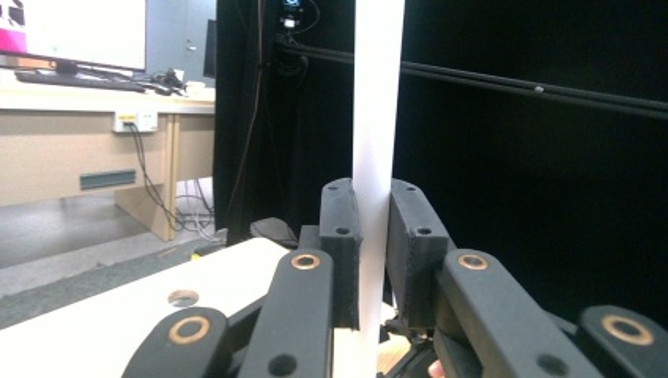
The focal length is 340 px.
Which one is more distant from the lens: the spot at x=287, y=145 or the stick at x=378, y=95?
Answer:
spot at x=287, y=145
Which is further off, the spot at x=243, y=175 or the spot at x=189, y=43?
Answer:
spot at x=189, y=43
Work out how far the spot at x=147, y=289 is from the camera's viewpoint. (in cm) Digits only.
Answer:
55
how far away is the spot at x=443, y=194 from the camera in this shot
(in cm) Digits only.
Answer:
125
